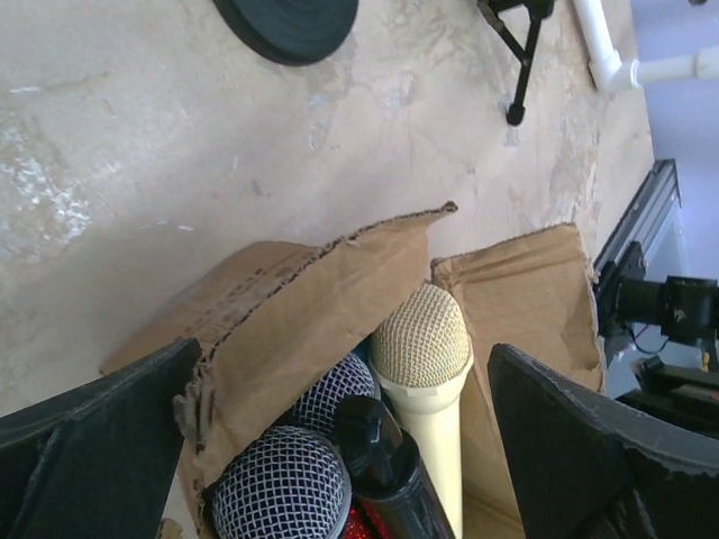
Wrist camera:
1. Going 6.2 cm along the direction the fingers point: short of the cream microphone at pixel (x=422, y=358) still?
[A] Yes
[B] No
B
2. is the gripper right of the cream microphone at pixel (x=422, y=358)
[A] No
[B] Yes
A
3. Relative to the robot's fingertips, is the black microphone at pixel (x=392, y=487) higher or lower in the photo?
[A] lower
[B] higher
A
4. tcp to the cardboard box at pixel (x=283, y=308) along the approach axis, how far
1.3 cm
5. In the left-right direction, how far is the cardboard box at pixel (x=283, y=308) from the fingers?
left 1.9 cm
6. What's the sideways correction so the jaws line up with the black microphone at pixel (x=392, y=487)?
right 1.7 cm
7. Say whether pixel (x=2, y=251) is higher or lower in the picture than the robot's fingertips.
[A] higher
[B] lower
A
